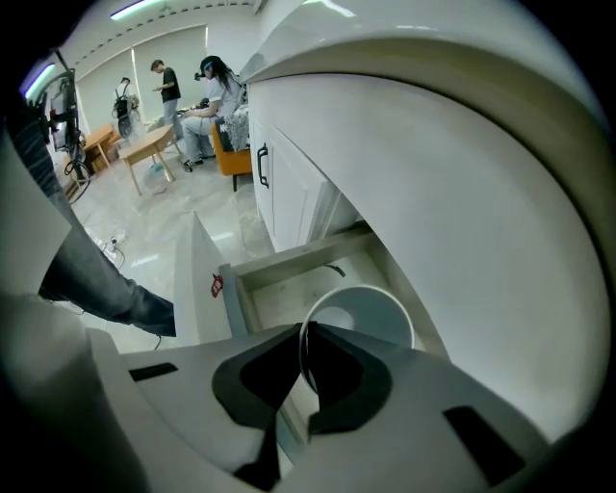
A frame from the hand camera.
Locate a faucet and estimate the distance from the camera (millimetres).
I can't see the faucet here.
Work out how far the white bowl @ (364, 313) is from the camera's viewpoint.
~125 millimeters.
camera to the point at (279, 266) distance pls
~170 millimeters.
